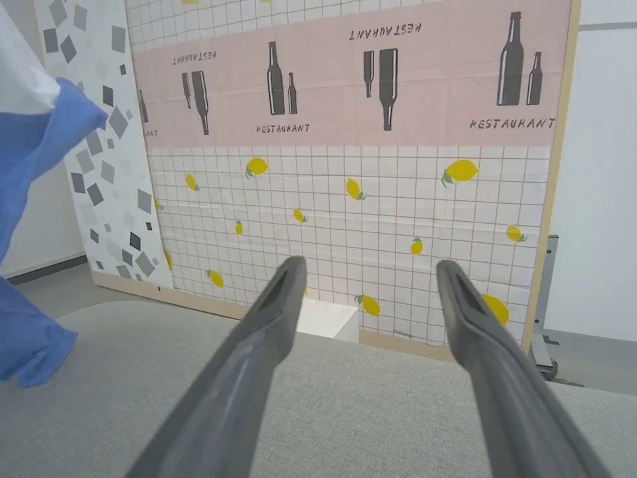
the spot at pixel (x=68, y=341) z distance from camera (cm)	45.3
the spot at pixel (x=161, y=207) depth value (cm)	124.3
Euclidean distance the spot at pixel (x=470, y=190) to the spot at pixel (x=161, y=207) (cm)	104.8
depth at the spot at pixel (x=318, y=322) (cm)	90.5
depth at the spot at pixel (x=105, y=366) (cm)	42.6
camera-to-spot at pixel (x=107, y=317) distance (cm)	56.8
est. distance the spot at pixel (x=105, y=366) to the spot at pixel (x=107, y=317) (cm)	16.8
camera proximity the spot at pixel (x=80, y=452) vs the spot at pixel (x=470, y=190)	spot at pixel (x=80, y=452)
